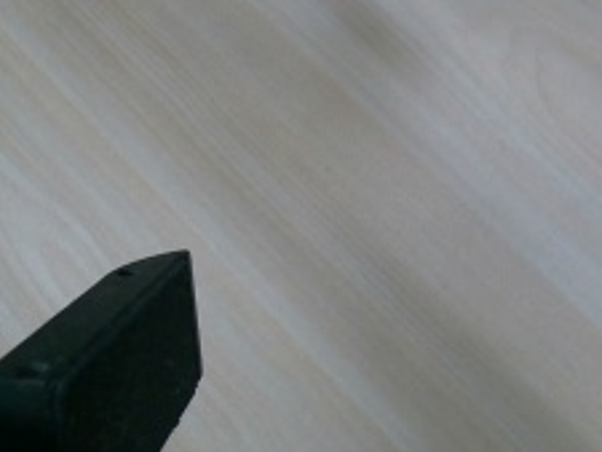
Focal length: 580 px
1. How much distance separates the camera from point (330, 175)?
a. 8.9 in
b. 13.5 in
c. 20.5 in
a
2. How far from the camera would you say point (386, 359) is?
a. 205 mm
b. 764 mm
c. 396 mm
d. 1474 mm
a
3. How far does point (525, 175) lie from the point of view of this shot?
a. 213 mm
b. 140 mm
a
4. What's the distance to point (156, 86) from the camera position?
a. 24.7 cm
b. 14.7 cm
a
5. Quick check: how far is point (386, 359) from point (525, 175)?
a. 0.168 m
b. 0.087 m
b
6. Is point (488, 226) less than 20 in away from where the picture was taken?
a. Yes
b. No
a
